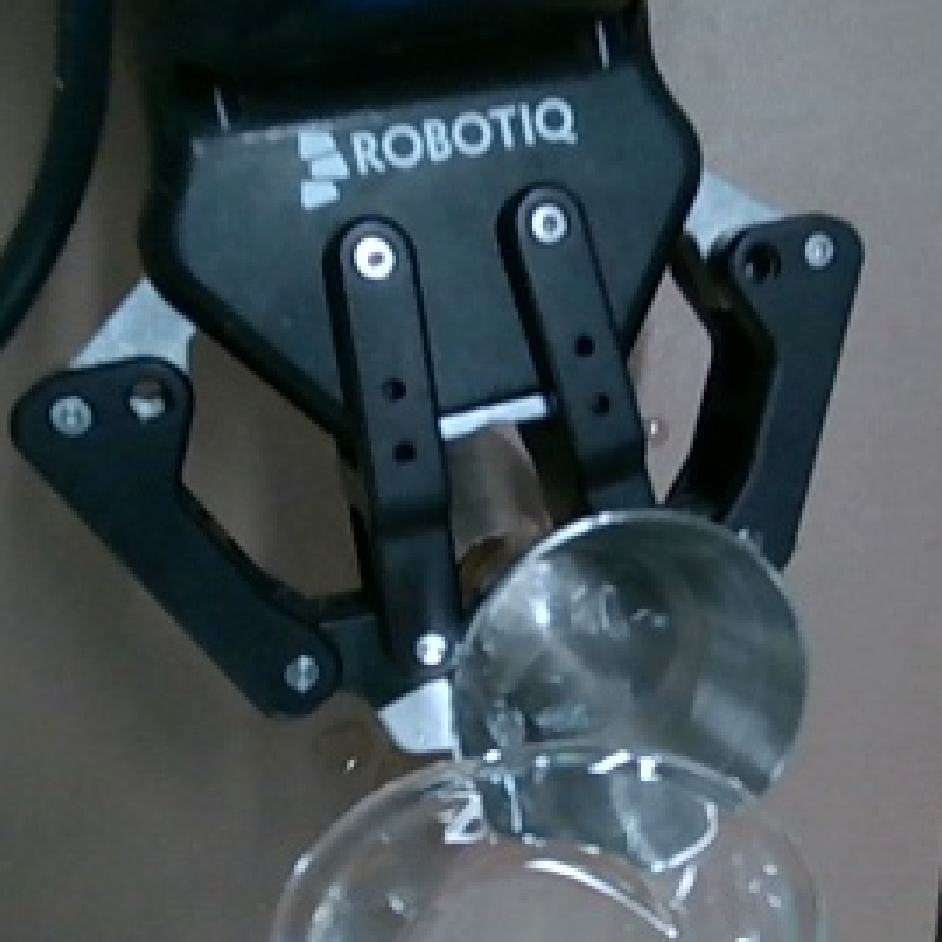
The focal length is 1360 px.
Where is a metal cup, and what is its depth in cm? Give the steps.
Position in the image: (642, 632)
Opposite edges: (470, 620), (803, 664)
Size in the image = sqrt((803 - 470)^2 + (664 - 620)^2) = 336 px
Real size: about 4.4 cm
Depth = focal length * real size / size in the image = 1360 * 4.4 / 336 = 17.8 cm
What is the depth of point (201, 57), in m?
0.155
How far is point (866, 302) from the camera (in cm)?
30.6
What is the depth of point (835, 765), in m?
0.322
